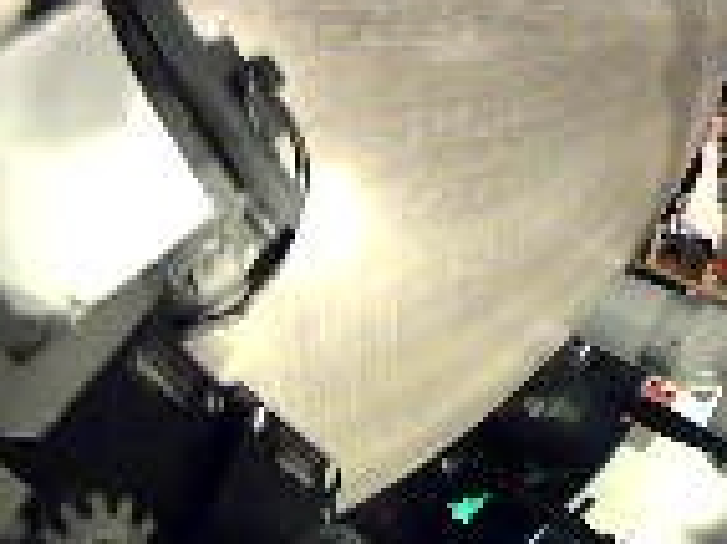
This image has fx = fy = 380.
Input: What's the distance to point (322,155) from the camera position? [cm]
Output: about 9.1 cm
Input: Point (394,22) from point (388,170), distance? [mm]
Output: about 41 mm
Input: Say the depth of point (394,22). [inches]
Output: about 3.3 in
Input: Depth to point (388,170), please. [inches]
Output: about 4.2 in
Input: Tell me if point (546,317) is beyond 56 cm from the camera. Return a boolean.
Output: false
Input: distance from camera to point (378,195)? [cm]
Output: about 10.8 cm
